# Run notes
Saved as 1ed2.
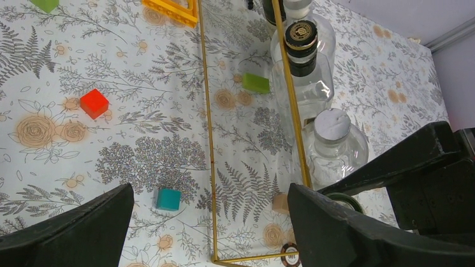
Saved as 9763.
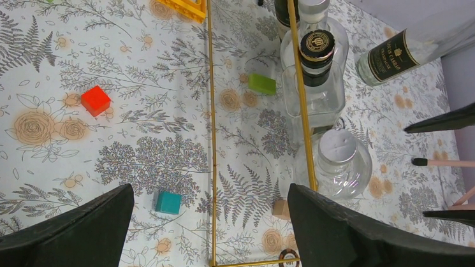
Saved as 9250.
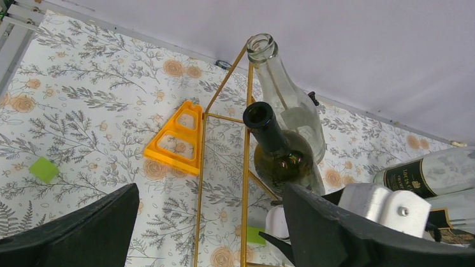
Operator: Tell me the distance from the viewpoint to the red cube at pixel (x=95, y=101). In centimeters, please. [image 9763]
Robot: Maybe 34 cm.
